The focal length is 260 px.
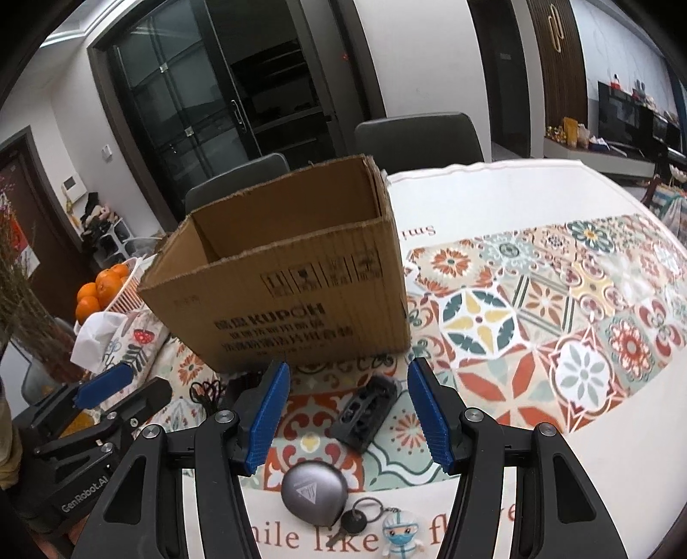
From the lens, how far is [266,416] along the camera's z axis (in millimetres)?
83

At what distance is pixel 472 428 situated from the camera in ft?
0.22

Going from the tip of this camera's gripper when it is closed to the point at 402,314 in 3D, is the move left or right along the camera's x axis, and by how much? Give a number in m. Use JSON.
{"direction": "right", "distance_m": 0.043}

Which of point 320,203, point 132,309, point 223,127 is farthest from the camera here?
point 223,127

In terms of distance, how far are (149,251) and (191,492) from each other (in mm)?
1751

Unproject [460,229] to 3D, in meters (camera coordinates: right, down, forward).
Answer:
(0.171, -0.102, 0.369)

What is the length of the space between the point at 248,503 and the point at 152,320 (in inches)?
12.42

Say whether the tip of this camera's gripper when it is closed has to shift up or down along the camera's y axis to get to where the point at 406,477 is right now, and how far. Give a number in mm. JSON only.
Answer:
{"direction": "down", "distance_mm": 108}

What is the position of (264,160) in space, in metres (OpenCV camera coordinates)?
(-0.220, -0.359, 0.613)

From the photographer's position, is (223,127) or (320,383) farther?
(223,127)

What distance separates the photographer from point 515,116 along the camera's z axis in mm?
2031

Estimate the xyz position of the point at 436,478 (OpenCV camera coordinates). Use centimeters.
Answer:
(7.0, 14.4, 16.4)

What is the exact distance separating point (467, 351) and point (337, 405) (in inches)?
5.30

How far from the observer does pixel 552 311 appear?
0.23 meters

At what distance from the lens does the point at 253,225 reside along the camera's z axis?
30.2cm

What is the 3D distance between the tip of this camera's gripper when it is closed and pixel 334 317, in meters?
0.08

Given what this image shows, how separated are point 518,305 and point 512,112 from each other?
3259mm

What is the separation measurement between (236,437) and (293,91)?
359.0 cm

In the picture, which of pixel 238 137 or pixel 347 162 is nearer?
pixel 347 162

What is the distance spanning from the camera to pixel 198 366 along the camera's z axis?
30.9cm

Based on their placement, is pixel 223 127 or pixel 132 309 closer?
pixel 132 309

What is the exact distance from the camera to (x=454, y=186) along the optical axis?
0.47m

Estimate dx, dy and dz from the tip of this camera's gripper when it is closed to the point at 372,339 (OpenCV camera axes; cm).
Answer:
(2.1, 0.2, 10.4)

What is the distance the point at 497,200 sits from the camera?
15.95 inches

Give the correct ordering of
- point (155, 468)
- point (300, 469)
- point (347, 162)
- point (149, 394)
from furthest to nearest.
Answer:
point (347, 162) → point (300, 469) → point (149, 394) → point (155, 468)

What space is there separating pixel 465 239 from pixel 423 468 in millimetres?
302

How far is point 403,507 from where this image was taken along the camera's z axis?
6.06 inches
